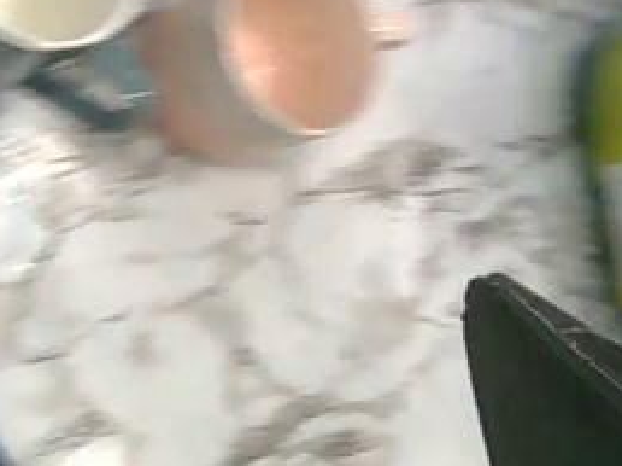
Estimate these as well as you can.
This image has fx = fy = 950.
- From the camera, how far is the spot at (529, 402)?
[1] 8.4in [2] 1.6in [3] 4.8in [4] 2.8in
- [3] 4.8in
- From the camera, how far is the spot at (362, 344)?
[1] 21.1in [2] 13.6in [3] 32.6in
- [1] 21.1in
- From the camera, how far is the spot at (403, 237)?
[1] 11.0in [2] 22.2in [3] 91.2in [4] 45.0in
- [2] 22.2in
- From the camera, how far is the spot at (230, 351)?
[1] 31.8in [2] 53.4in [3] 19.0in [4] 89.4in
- [3] 19.0in
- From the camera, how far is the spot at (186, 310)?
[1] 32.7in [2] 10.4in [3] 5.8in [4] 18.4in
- [4] 18.4in
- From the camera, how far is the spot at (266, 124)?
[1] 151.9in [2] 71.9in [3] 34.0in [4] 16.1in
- [4] 16.1in
